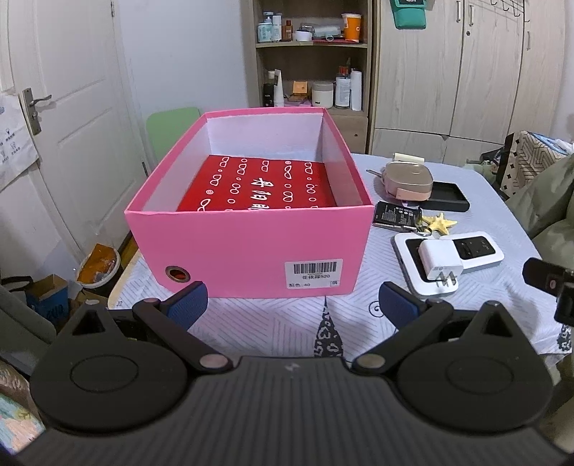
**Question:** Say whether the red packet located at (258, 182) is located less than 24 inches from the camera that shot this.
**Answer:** Yes

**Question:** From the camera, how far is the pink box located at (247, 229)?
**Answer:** Close to 7.9 inches.

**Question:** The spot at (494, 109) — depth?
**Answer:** Approximately 35.5 inches.

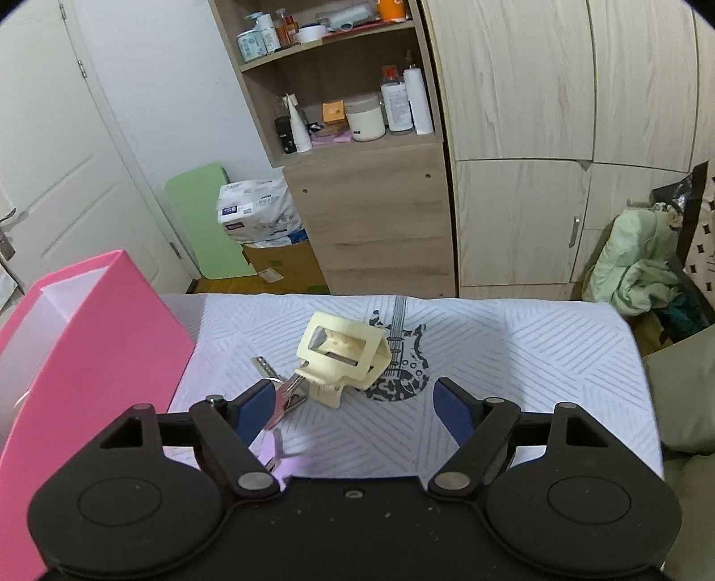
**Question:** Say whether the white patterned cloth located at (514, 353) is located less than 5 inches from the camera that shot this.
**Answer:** No

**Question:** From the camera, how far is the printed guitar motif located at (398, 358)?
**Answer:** Close to 8.3 inches.

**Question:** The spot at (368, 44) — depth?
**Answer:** Approximately 30.4 inches.

